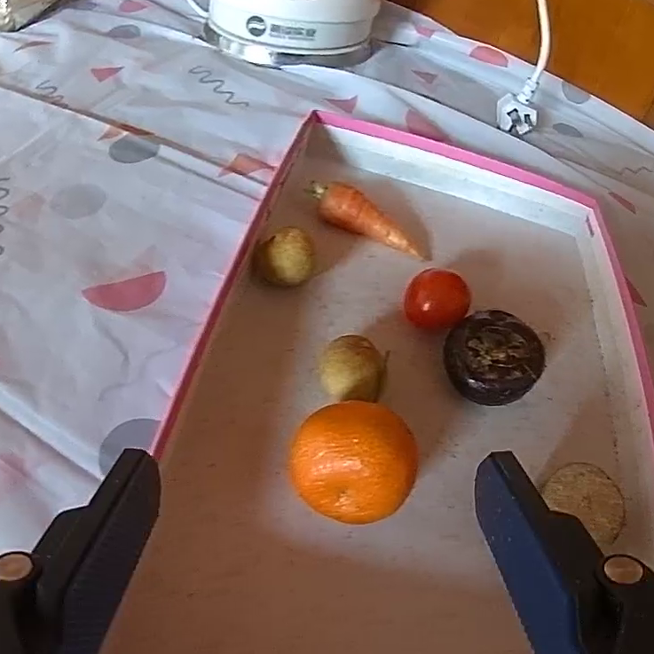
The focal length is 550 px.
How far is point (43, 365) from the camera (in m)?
0.196
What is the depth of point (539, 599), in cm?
7.5
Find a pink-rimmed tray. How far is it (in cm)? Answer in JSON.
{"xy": [263, 617], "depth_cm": 15.1}
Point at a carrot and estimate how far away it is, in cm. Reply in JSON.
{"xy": [347, 208], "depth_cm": 26.6}
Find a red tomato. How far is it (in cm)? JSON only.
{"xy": [436, 296], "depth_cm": 22.6}
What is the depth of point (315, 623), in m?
0.152
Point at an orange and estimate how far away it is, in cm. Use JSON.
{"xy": [352, 456], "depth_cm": 15.5}
